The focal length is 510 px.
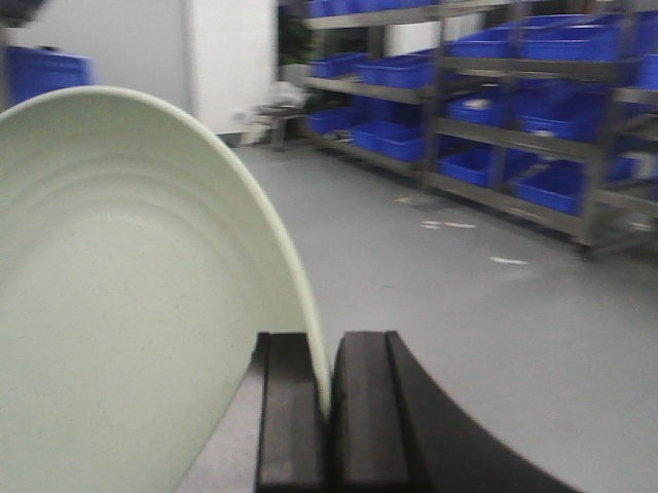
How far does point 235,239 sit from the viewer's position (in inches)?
6.20

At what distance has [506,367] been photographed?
1.81 metres

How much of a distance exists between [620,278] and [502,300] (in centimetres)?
66.4

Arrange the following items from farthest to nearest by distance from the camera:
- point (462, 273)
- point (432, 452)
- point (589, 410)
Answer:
1. point (462, 273)
2. point (589, 410)
3. point (432, 452)

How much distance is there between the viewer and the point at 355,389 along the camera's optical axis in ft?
0.31

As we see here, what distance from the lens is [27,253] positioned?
0.19 meters

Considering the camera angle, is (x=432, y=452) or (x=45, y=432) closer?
(x=432, y=452)

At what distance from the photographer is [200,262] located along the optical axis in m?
0.17

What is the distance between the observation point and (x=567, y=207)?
2786 millimetres

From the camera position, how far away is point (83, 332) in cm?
18.7

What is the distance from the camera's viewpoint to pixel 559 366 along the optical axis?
180.6 centimetres

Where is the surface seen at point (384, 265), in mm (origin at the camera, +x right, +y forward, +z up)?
(294, 2637, -186)

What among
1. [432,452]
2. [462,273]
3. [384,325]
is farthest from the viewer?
[462,273]

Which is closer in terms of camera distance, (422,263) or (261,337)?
(261,337)

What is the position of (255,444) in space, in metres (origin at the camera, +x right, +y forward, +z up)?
(-0.012, 0.084, -0.035)

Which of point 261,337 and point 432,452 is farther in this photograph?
point 261,337

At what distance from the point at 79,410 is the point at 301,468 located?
0.455ft

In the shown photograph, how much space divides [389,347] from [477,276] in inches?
96.64

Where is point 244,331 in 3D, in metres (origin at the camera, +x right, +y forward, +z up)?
(-0.026, 0.158, -0.032)

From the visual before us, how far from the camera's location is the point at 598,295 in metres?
2.28

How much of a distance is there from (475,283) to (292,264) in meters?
2.36

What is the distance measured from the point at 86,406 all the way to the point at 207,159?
0.10 m
